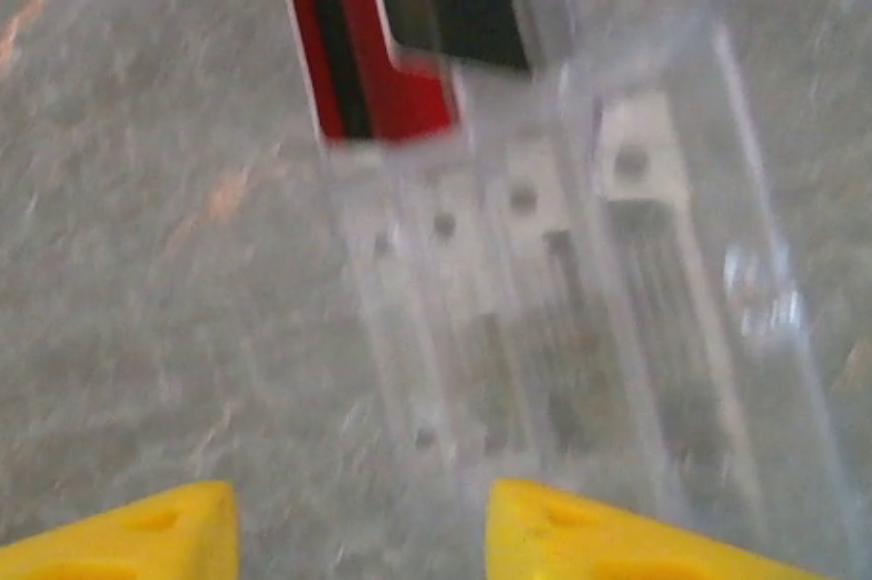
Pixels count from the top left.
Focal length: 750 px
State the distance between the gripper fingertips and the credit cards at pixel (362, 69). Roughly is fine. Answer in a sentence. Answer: The credit cards at pixel (362, 69) sit 113 mm from the gripper's fingertips.
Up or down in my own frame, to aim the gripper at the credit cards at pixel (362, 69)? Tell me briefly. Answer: Shift up.
